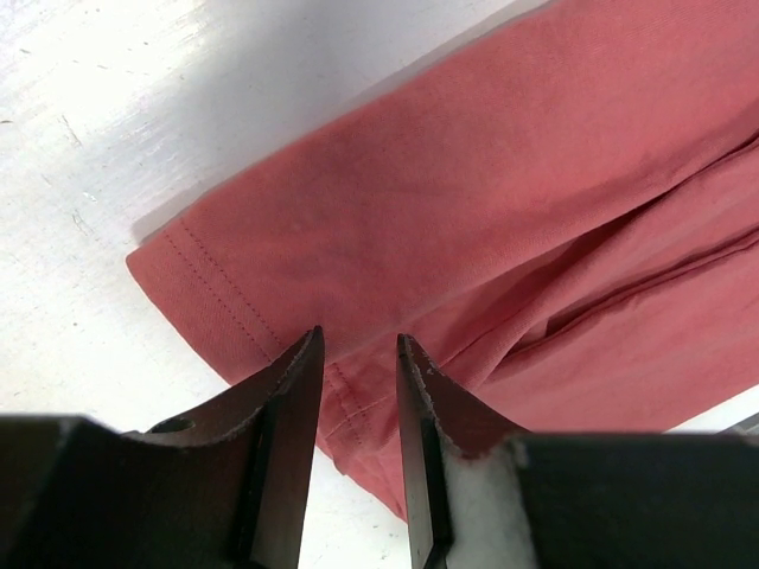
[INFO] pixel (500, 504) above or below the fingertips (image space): Below.
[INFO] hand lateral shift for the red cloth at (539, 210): Right: 0.061 metres.
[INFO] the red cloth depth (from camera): 0.161 metres.
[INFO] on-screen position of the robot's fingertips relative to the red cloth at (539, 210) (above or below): Below.
